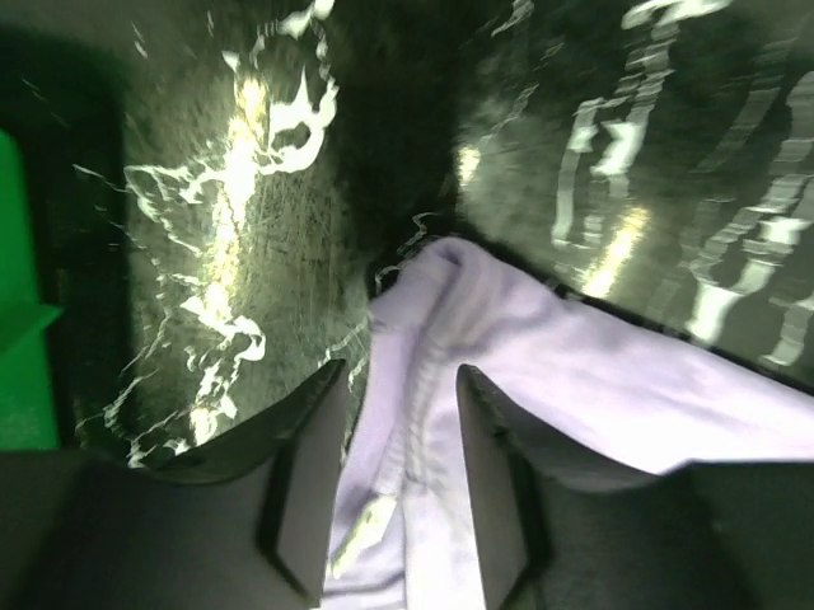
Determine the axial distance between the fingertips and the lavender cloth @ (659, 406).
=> about 1.1 cm
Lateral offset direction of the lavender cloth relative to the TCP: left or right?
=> right
